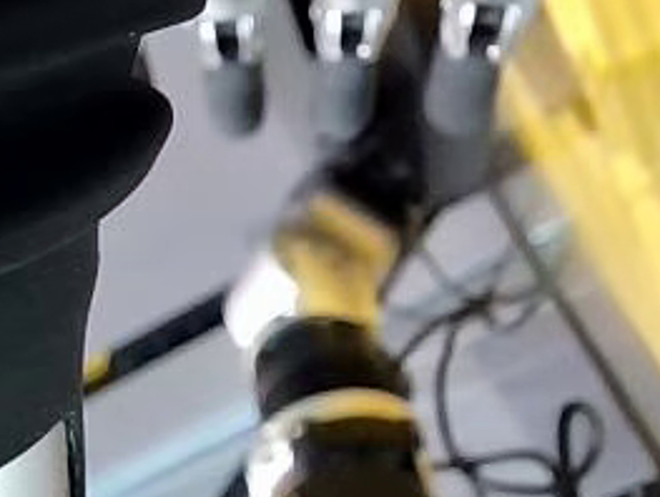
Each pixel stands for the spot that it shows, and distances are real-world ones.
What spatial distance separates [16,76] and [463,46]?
130 millimetres

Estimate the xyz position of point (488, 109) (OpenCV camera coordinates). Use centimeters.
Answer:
(3.9, -3.5, 19.2)

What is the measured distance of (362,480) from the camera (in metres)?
0.334

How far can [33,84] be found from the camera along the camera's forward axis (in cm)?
6.0

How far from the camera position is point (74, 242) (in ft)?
0.234

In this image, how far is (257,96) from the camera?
0.174 m

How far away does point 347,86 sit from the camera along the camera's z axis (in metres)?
0.185

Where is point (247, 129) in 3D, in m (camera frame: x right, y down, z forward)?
(-0.019, -0.028, 0.175)

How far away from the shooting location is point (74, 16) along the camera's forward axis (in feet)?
0.189

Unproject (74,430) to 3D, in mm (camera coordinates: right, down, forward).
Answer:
(-32, 23, 95)

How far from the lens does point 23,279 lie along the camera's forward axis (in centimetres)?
7.1

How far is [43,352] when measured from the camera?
80 millimetres

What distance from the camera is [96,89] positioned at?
0.220 feet
